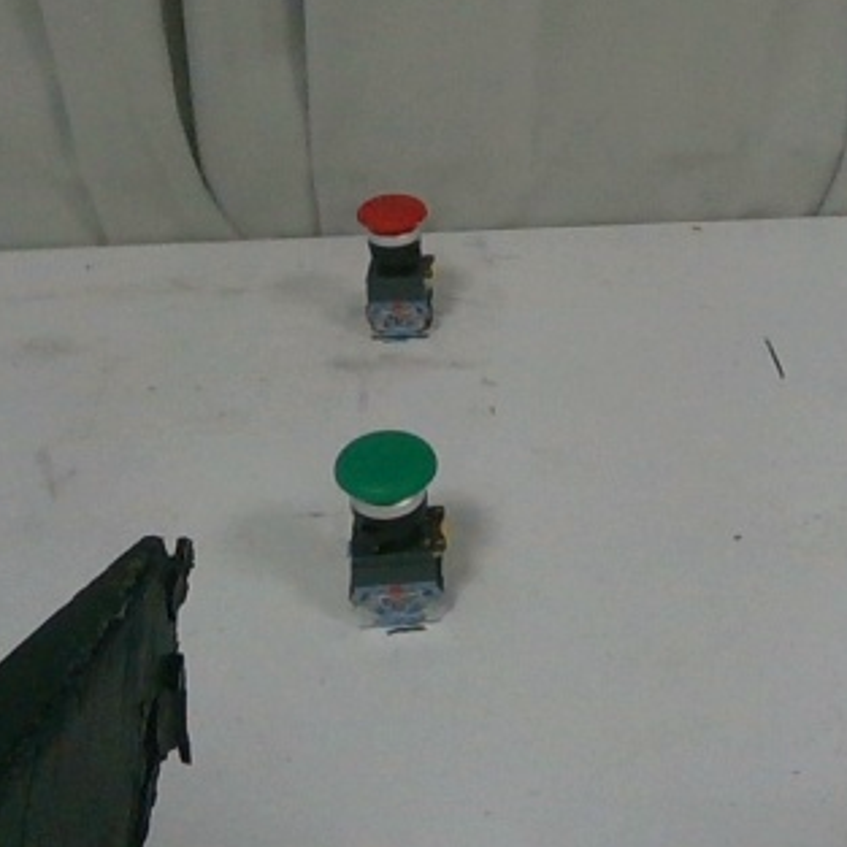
Operator: Which way, closer to the camera or farther from it, must the green-capped button at (388, 469) be carried to arrive at the red-capped button at (388, 217)?
Robot: farther
Operator: If the gripper fingers can only open to 90 millimetres, is the green-capped button at (388, 469) narrow enough to fit between them?
Robot: yes
